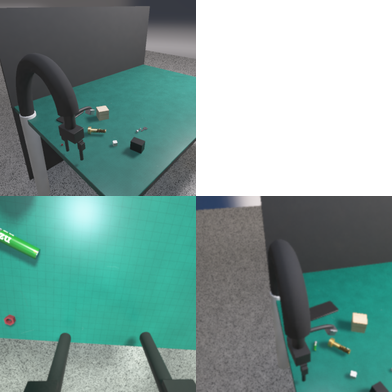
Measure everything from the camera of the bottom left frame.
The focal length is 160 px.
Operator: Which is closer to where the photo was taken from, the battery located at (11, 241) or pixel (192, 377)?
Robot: the battery located at (11, 241)
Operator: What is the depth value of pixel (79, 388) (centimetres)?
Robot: approx. 121.3 centimetres
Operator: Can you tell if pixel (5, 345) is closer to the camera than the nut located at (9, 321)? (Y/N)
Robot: N
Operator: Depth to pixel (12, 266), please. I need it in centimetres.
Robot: approx. 14.9 centimetres
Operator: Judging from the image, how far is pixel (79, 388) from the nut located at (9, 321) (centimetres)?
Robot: approx. 125.8 centimetres
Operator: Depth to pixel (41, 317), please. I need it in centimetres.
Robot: approx. 17.4 centimetres
